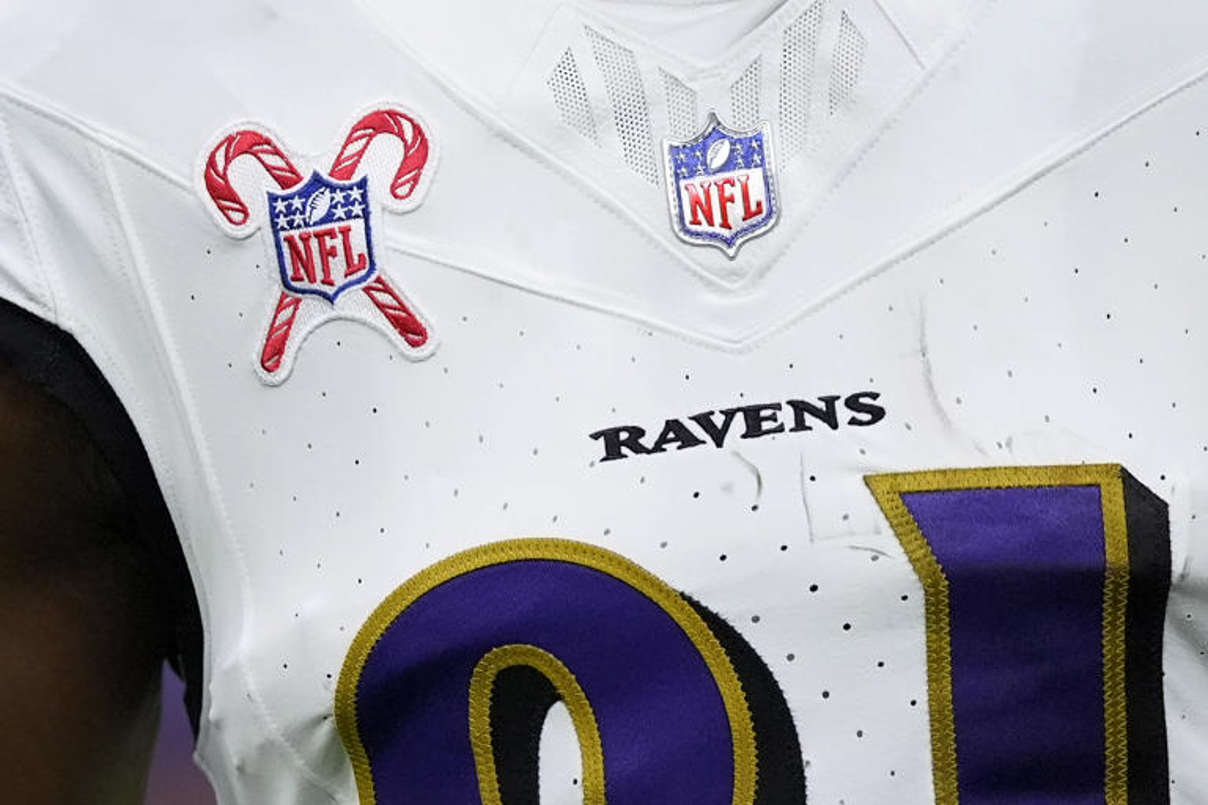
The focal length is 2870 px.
How much is the width of the nfl shield logo near (721, 186)? A rough figure will do.
Answer:
0.03 meters or so.
Would the crossed candy cane near (294, 178) go between two walls 0.04 meters apart? Answer yes or no.
Answer:
no
What's the depth to the nfl shield logo near (721, 186)? A rough figure will do.
Answer:
Somewhere near 0.84 meters.
